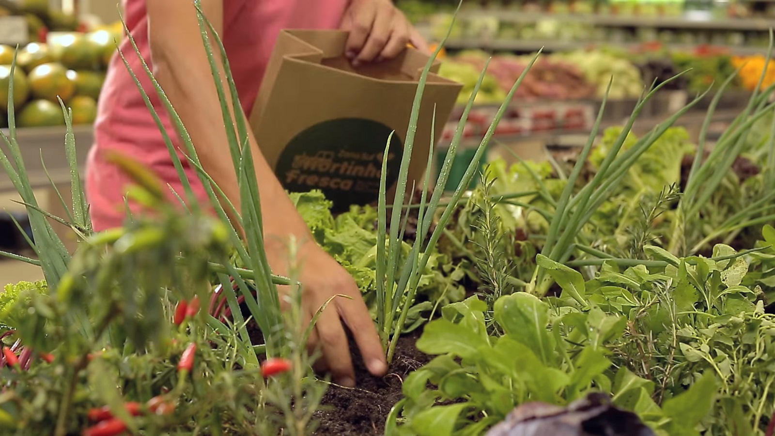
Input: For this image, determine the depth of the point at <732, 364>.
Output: 1.09m
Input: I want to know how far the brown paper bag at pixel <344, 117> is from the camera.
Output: 1.46m
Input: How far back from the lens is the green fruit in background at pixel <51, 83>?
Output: 2.27m
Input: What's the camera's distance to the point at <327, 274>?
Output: 1.19m
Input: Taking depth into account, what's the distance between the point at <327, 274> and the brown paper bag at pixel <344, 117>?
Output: 0.33m
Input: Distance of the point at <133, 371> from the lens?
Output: 0.98m
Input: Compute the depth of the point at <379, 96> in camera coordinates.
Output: 1.44m
